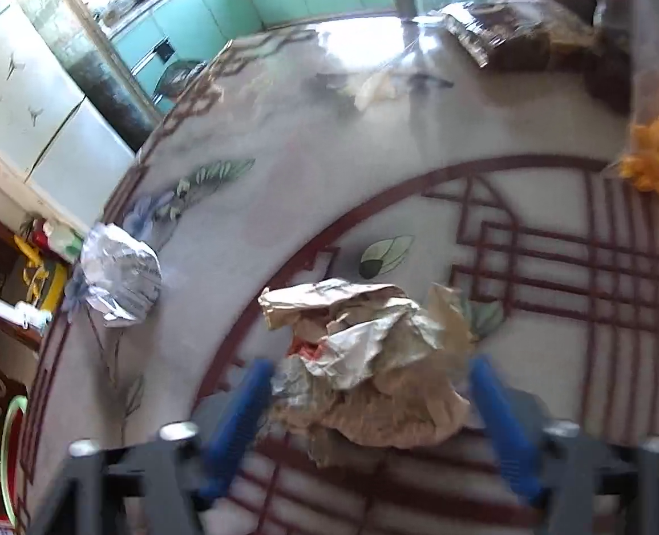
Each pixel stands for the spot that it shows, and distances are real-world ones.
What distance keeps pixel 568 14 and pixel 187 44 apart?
215.1 cm

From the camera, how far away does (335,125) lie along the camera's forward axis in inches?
10.10

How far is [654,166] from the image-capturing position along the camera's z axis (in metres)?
0.14

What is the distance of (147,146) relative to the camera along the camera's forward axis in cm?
34.6

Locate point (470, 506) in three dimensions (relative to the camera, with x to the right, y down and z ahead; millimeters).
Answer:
(59, 107, 120)

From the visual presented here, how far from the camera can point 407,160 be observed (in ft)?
0.72

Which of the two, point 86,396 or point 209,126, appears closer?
point 86,396

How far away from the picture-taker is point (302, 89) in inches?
11.71

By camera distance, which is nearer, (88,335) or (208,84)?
(88,335)

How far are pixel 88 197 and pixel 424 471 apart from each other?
5.838 feet

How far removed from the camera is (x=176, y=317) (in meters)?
0.22

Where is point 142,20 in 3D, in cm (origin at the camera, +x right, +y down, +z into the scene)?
(-105.8, -130.8, 133.7)

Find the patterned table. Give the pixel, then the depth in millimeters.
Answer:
[544,266], 159 millimeters

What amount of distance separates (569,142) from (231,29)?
2530mm

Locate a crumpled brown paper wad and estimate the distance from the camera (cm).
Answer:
(367,363), 11.0 cm

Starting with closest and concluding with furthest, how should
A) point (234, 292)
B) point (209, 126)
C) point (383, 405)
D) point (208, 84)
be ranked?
point (383, 405), point (234, 292), point (209, 126), point (208, 84)

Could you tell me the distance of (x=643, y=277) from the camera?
0.440 ft

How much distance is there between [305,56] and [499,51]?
20.7 centimetres

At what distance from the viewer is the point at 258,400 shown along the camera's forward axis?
9.7 cm
